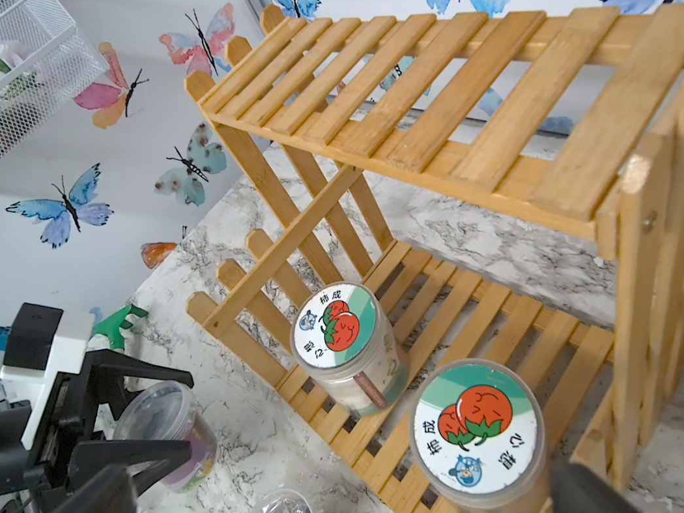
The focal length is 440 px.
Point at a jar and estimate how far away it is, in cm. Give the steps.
Location: (344, 343)
Edges: (307, 372), (392, 330)
Apparent span = √((392 - 307)² + (372 - 330)²) = 95 px
Physical span ≈ 7.7 cm
Distance = focal length · physical span / apparent span = 440 · 7.7 / 95 = 35.7 cm
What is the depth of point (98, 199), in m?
0.728
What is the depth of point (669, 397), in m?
0.330
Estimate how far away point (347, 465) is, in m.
0.386
